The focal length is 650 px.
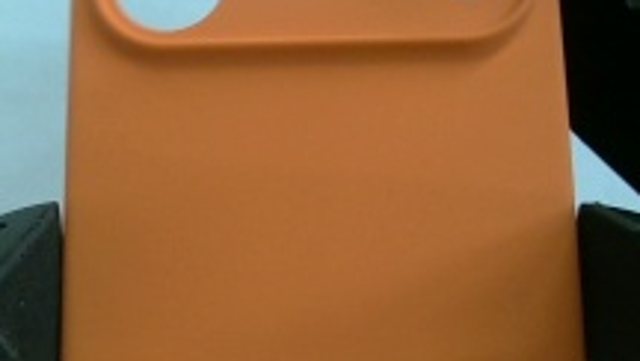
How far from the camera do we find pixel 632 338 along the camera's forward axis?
8.5 centimetres

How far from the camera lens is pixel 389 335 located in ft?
0.29

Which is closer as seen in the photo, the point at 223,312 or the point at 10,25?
the point at 223,312

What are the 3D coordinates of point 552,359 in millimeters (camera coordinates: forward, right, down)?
(91, 32, 25)

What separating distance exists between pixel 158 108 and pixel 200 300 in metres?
0.03

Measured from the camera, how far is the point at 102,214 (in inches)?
3.41

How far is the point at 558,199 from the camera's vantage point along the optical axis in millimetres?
95

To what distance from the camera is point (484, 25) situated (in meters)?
0.10

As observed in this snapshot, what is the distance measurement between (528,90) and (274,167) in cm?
3.8

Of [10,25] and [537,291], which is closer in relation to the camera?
[537,291]

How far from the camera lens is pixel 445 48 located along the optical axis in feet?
0.32

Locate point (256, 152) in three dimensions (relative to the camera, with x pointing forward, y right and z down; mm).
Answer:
(91, -9, -4)

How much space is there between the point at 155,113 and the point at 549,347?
0.210 feet

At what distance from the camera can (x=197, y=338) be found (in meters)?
0.09

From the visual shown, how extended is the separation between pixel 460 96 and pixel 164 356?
0.06 meters

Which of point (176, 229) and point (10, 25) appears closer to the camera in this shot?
point (176, 229)

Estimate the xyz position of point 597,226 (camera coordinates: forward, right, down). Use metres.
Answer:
(0.092, 0.038, 0.006)

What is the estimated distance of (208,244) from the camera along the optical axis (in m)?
0.09

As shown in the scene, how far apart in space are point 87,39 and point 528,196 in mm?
66

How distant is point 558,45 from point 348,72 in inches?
1.37

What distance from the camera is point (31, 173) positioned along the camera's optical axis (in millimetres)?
175
